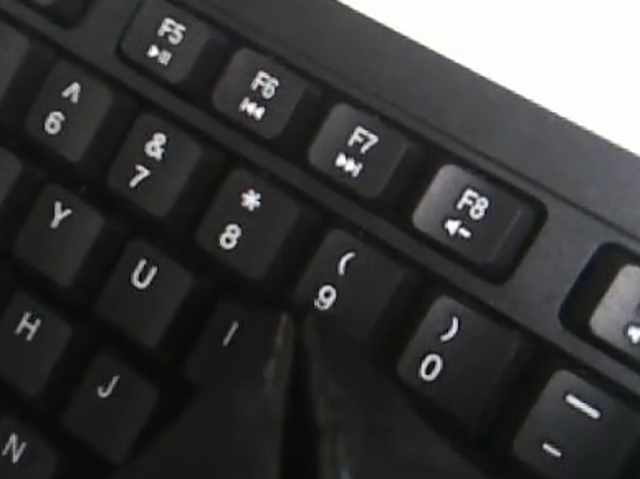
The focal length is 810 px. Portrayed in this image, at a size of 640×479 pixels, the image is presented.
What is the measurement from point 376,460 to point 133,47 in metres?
0.09

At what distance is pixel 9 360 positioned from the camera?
0.466ft

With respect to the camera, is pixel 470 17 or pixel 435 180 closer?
pixel 435 180

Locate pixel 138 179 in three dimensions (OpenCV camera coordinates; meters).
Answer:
(-0.031, -0.010, 0.137)

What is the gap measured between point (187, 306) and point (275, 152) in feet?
0.10

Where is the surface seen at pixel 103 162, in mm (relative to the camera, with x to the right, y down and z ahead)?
(-37, -13, 139)

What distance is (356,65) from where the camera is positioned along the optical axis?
130 millimetres

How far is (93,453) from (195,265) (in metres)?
0.04

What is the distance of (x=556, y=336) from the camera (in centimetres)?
12.1

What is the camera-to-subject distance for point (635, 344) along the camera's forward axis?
11.8 cm

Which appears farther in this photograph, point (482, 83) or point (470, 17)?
point (470, 17)

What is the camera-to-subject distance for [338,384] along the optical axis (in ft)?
0.31

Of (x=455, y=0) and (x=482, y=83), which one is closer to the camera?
(x=482, y=83)

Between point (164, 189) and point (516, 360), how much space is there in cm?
6.2

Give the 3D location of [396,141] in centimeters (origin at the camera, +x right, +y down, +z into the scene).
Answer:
(1.2, -1.5, 12.6)

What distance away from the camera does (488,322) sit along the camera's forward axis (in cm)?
12.3

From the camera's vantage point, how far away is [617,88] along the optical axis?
0.462 feet

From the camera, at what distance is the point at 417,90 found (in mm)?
128

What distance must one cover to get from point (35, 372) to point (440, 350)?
69 mm

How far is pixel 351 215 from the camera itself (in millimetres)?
129
